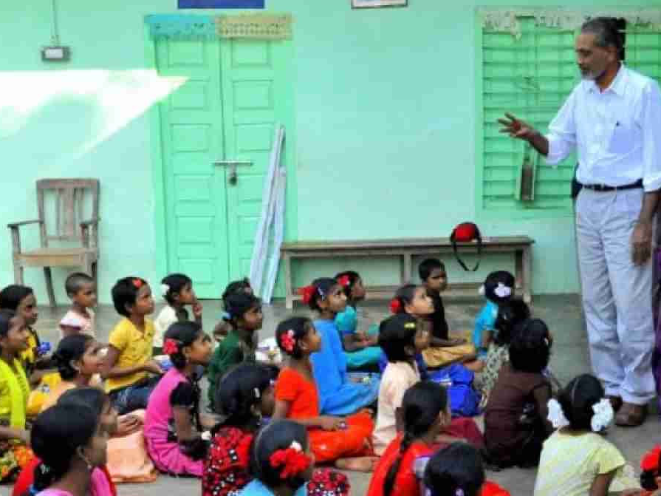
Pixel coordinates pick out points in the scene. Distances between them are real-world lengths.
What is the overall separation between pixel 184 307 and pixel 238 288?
822mm

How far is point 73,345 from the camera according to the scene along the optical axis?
4.87 meters

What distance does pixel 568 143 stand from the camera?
5391 millimetres

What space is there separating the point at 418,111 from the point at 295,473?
5.95 m

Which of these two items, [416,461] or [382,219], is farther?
[382,219]

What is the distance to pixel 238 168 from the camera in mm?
8742

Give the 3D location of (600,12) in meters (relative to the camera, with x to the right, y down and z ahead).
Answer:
(2.30, -2.01, 8.44)

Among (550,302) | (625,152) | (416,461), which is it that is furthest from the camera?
(550,302)

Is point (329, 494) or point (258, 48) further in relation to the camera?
point (258, 48)

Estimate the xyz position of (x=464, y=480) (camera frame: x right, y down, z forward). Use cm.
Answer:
(41, 70, 302)

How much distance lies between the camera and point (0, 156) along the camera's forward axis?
29.0ft

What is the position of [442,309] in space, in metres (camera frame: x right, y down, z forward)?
(0.74, 0.40, 6.57)

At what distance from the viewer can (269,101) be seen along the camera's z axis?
341 inches

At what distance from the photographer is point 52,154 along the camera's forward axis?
8.83 metres

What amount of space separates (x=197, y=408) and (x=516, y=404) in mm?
1589

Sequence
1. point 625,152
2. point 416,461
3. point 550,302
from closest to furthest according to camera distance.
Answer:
point 416,461
point 625,152
point 550,302

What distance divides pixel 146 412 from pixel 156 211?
407cm

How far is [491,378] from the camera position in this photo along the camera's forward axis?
5.62 meters

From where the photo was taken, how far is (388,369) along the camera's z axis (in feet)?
15.5

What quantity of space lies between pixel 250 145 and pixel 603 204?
13.9ft

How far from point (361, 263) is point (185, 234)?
1.57 metres

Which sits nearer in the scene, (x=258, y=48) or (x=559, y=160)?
(x=559, y=160)

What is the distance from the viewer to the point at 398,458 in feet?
12.0
